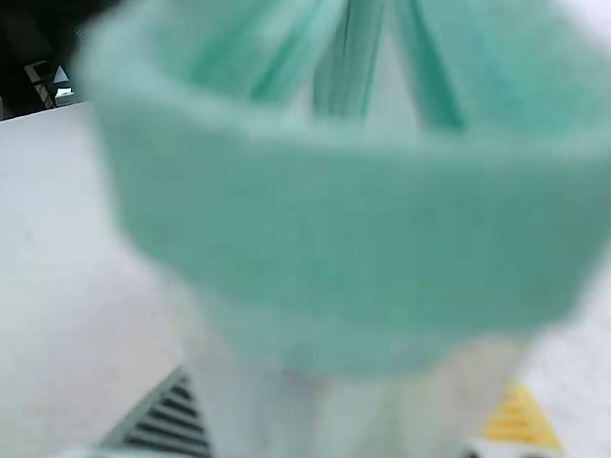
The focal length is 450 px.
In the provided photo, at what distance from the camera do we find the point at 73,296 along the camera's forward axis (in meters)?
0.278

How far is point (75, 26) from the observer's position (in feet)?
1.701

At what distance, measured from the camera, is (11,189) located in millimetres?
346

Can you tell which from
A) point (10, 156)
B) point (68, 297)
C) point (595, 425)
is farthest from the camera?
point (10, 156)

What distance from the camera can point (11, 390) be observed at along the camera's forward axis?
24.0 centimetres

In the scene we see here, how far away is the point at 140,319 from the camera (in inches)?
10.35

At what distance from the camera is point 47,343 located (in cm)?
25.7

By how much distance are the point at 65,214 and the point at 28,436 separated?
0.509 feet

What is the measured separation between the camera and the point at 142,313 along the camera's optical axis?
0.872 feet

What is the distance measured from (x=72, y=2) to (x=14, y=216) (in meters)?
0.293

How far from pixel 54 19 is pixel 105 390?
463 millimetres

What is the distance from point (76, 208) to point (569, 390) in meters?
0.328

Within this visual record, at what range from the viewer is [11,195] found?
341 millimetres

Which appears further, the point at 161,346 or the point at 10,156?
the point at 10,156

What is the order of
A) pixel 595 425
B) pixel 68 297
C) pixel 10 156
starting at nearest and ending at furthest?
pixel 595 425, pixel 68 297, pixel 10 156

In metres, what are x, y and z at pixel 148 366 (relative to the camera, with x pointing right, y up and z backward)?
(-0.084, -0.074, -0.244)

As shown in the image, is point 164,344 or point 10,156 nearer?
point 164,344

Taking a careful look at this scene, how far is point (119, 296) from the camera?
27.6cm

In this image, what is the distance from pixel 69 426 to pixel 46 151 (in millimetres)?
240

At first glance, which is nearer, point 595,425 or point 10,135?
point 595,425

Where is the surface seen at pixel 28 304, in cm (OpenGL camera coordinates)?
(-16.7, -4.6, -27.6)

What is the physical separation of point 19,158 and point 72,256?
131 mm

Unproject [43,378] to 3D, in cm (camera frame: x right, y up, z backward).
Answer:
(-14.0, -8.0, -24.4)
